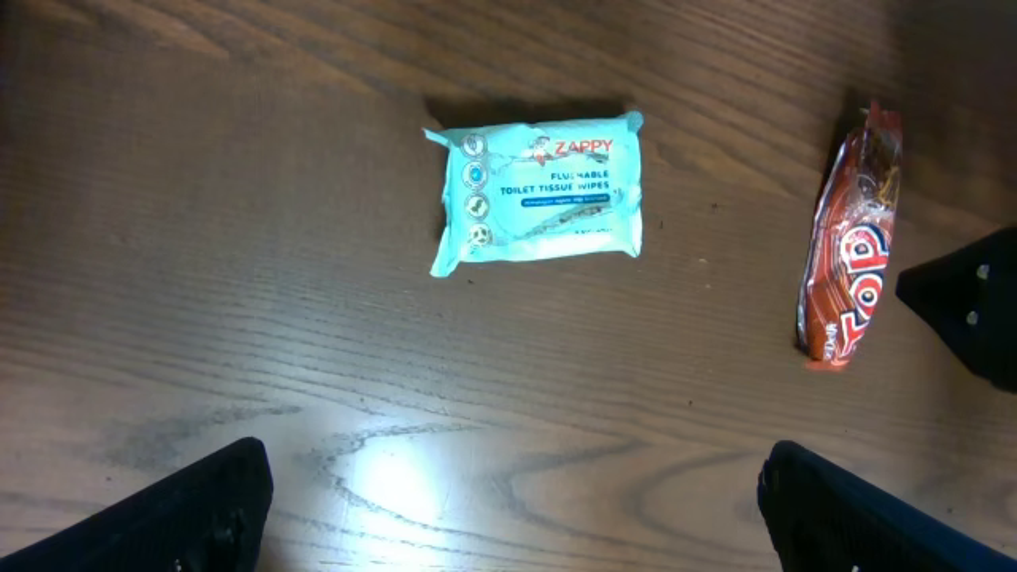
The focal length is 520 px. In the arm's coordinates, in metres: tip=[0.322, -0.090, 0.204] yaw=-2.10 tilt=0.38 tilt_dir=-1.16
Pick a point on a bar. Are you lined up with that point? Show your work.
Bar: at (854, 239)
Where the gripper would land: (426, 292)
Offset right in the image ≈ 0.274 m
Offset up in the image ≈ 0.032 m
Image right, in the arm's axes = (cos(yaw), sin(yaw)) = (cos(-2.10), sin(-2.10)) = (-0.505, -0.863)
Image up, in the arm's axes = (-sin(yaw), cos(yaw)) = (0.863, -0.505)
Move = offset right · image right + offset up · image up = 0.274 · (-0.505, -0.863) + 0.032 · (0.863, -0.505) = (-0.111, -0.253) m
Goal = tip + move = (0.322, -0.090) + (-0.111, -0.253) = (0.211, -0.343) m
Distance to move = √((-0.111)² + (-0.253)²) = 0.276 m
Lined up (within 0.02 m)? 0.276 ≥ 0.02, so no
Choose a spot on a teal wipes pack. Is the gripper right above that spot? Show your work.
Teal wipes pack: at (537, 188)
Where the gripper would land: (426, 292)
Offset right in the image ≈ 0.057 m
Offset up in the image ≈ 0.059 m
Image right, in the arm's axes = (cos(yaw), sin(yaw)) = (cos(-2.10), sin(-2.10)) = (-0.505, -0.863)
Image up, in the arm's axes = (-sin(yaw), cos(yaw)) = (0.863, -0.505)
Move = offset right · image right + offset up · image up = 0.057 · (-0.505, -0.863) + 0.059 · (0.863, -0.505) = (0.022, -0.079) m
Goal = tip + move = (0.322, -0.090) + (0.022, -0.079) = (0.344, -0.169) m
Distance to move = √(0.022² + (-0.079)²) = 0.082 m
Lined up (within 0.02 m)? 0.082 ≥ 0.02, so no
